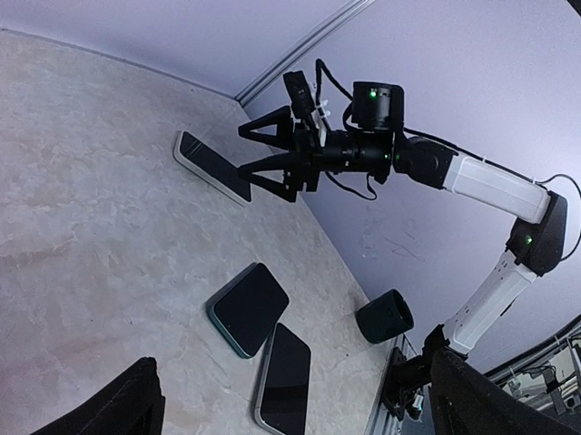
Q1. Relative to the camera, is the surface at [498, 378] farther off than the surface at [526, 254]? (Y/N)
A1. Y.

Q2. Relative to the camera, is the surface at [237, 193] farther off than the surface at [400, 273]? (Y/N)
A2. N.

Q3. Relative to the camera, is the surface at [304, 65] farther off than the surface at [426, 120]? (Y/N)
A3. Y.

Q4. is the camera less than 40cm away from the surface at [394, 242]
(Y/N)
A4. N.

